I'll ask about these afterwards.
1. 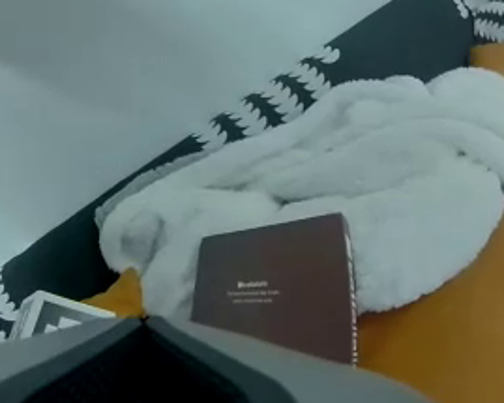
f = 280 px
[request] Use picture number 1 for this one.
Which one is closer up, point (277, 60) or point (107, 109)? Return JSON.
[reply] {"value": "point (107, 109)"}
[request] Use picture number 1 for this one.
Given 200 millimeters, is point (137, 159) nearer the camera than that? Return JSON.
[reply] {"value": false}
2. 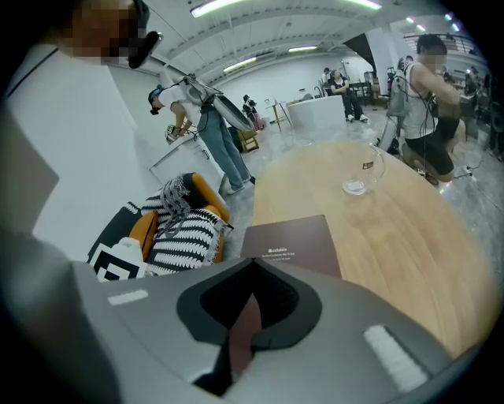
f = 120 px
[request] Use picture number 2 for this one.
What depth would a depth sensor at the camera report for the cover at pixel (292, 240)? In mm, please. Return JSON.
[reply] {"value_mm": 189}
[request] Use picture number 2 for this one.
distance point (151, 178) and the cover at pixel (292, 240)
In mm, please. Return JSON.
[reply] {"value_mm": 1307}
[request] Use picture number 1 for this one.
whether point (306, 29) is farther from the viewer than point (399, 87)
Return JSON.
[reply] {"value": true}
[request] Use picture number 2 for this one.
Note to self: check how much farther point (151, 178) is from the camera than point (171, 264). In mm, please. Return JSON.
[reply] {"value_mm": 544}
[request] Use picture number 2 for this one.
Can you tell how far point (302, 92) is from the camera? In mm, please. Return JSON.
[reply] {"value_mm": 3372}
